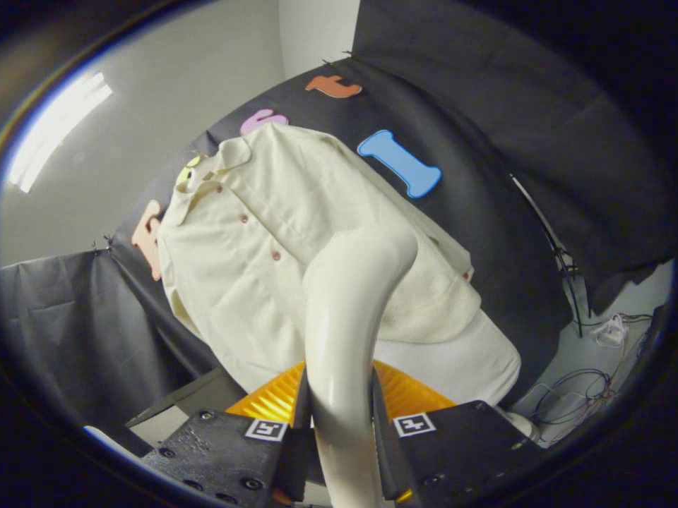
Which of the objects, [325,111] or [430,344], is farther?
[325,111]

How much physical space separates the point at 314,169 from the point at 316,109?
63.5cm

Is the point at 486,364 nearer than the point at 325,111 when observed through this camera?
Yes

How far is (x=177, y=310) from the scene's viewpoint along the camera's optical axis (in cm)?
35.2

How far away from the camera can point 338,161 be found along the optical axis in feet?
1.12

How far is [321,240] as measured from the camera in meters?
0.33

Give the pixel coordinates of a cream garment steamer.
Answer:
(350,296)

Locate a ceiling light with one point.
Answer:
(57, 130)

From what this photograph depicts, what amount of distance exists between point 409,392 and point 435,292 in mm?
204

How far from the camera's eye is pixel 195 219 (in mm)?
373

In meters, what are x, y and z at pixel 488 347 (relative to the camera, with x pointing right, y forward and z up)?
(0.206, 0.246, -0.145)

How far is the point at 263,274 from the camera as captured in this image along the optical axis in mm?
329

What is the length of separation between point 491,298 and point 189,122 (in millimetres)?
1644

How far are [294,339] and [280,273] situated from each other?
0.357 ft

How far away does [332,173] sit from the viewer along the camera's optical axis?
34.2 cm

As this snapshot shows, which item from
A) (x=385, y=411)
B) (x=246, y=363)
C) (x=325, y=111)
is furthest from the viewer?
(x=325, y=111)

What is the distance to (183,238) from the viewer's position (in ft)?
1.23

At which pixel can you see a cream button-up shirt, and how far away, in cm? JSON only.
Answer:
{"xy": [251, 246], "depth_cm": 34.1}

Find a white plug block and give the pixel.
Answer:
(611, 328)

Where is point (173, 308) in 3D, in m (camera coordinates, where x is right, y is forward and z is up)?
(-0.317, 0.349, -0.115)

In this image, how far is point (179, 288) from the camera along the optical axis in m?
0.36
